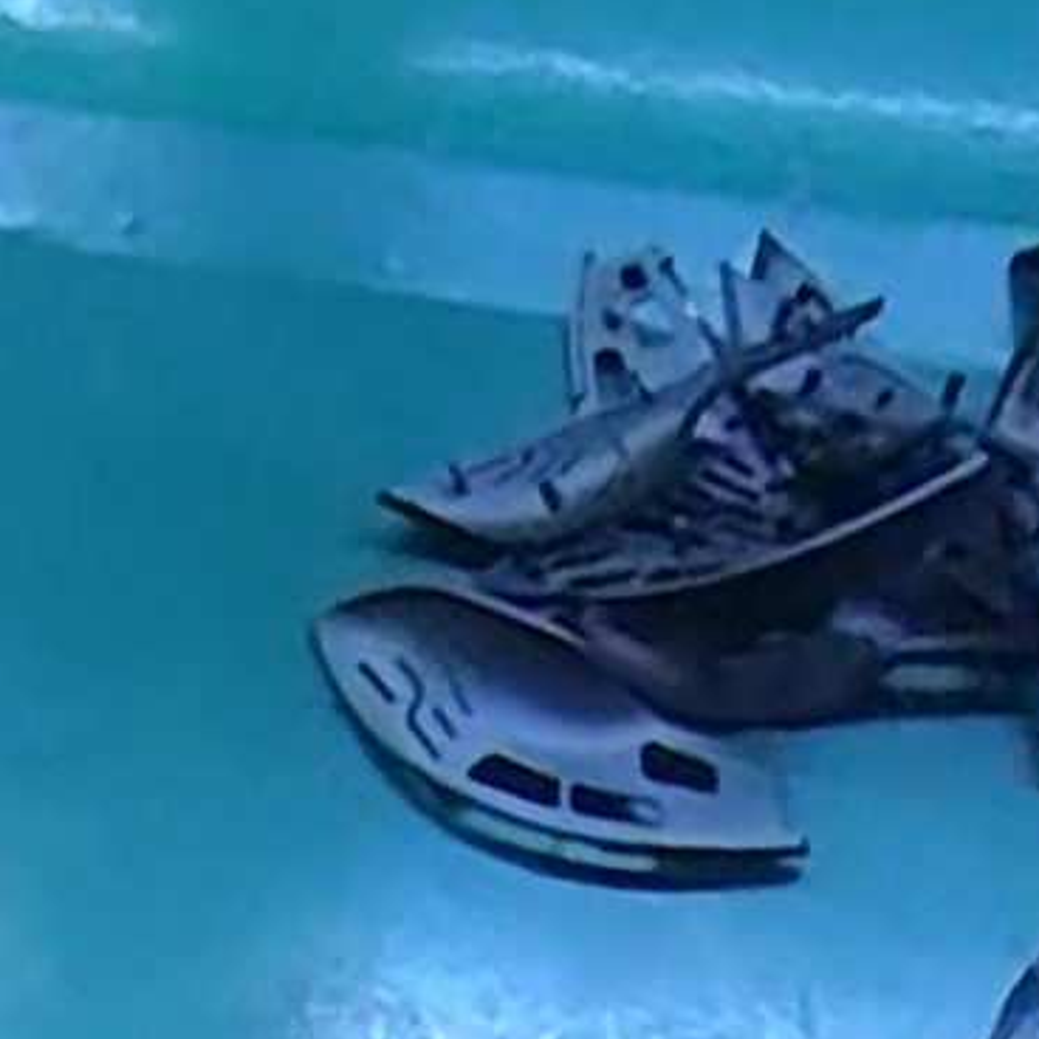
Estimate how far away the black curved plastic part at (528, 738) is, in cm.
41.0
